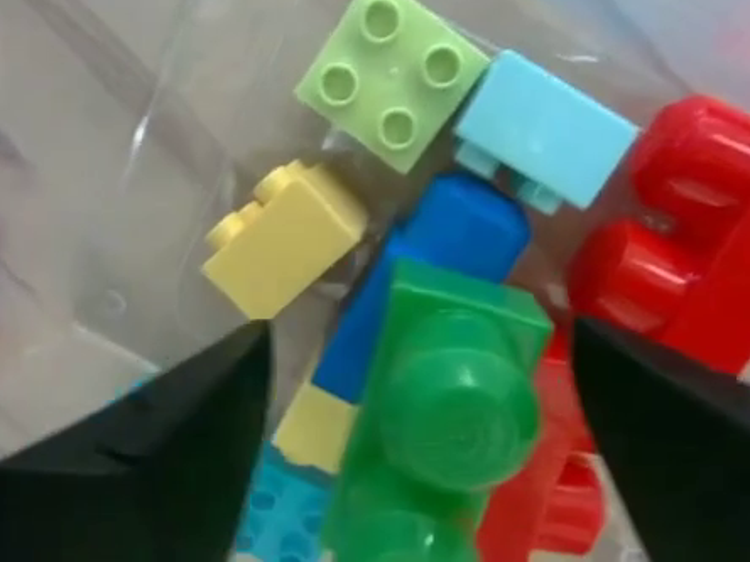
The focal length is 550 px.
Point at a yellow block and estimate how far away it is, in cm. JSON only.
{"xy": [293, 232], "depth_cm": 12.0}
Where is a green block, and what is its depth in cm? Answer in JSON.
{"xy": [397, 66], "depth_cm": 11.9}
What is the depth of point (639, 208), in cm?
14.6
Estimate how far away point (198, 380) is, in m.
0.078
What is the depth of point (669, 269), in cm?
12.0
